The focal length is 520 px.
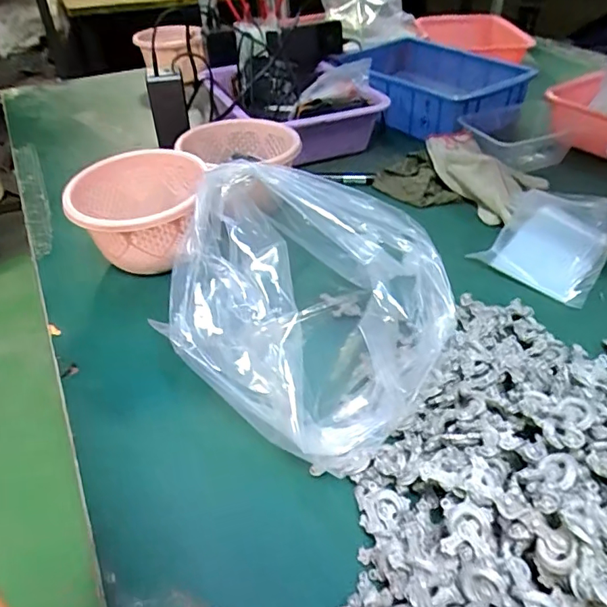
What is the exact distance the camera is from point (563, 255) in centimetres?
53.5

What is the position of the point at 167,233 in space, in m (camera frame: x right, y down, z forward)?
(-0.134, -0.069, 0.508)

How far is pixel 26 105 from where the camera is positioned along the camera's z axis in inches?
47.82

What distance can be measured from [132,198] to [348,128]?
0.337m

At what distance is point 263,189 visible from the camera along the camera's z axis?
38.9 cm

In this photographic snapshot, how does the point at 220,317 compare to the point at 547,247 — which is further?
the point at 547,247

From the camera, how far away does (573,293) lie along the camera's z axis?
50.7 cm

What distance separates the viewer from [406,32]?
3.161 ft

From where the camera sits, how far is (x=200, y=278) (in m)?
0.371

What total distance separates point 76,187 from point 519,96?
0.659 meters

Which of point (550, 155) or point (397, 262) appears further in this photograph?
point (550, 155)

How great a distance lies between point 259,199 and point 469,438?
229 millimetres

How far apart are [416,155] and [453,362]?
14.82 inches

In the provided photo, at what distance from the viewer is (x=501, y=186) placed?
24.74 inches

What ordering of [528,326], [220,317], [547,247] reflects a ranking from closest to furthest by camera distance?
[220,317] < [528,326] < [547,247]

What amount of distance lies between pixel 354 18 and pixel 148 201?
2.208 ft

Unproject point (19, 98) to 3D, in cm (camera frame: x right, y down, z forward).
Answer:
(-66.7, -48.2, 121.2)

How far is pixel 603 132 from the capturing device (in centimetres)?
71.3

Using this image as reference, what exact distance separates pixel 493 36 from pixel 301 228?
3.094 feet

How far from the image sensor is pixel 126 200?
591 mm

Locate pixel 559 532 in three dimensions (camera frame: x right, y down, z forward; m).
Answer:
(0.125, 0.112, 0.252)

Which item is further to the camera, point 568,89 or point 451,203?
point 568,89

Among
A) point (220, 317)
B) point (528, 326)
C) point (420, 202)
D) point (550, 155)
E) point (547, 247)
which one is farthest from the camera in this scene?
point (550, 155)
